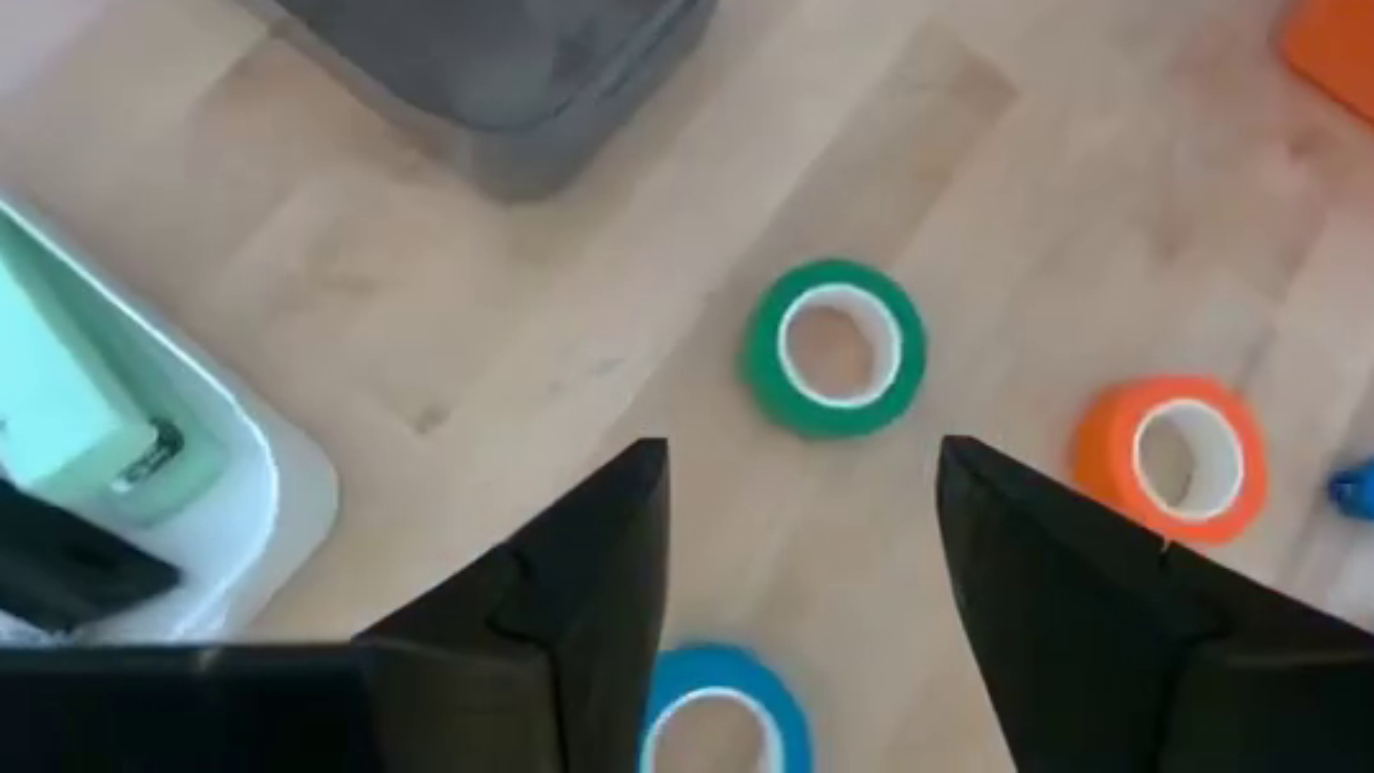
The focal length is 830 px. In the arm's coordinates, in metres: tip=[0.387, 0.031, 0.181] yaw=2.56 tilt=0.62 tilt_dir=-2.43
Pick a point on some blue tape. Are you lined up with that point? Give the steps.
Blue tape: pixel (702, 671)
Where the gripper would land if lowered vertically: (653, 505)
Gap right in the picture: about 0.013 m
Gap up in the picture: about -0.051 m
Picture right, in the arm's axes = (cos(yaw), sin(yaw)) = (cos(2.56), sin(2.56)) = (-0.836, 0.549)
Picture up, in the arm's axes = (-sin(yaw), cos(yaw)) = (-0.549, -0.836)
Move = gap right * picture right + gap up * picture up = 0.013 * (-0.836, 0.549) + (-0.051) * (-0.549, -0.836) = (0.017, 0.050) m
New position = tip + move = (0.387, 0.031) + (0.017, 0.050) = (0.404, 0.081) m
Distance to move = sqrt(0.017^2 + 0.050^2) = 0.053 m
Lined up (within 0.02 m)? 0.053 >= 0.02, so no
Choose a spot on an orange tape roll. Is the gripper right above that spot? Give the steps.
Orange tape roll: pixel (1191, 403)
Where the gripper would land if lowered vertically: (653, 505)
Gap right in the picture: about 0.190 m
Gap up in the picture: about 0.034 m
Picture right, in the arm's axes = (cos(yaw), sin(yaw)) = (cos(2.56), sin(2.56)) = (-0.836, 0.549)
Picture up, in the arm's axes = (-sin(yaw), cos(yaw)) = (-0.549, -0.836)
Move = gap right * picture right + gap up * picture up = 0.190 * (-0.836, 0.549) + 0.034 * (-0.549, -0.836) = (-0.178, 0.076) m
New position = tip + move = (0.387, 0.031) + (-0.178, 0.076) = (0.209, 0.107) m
Distance to move = sqrt((-0.178)^2 + 0.076^2) = 0.194 m
Lined up (within 0.02 m)? 0.194 >= 0.02, so no
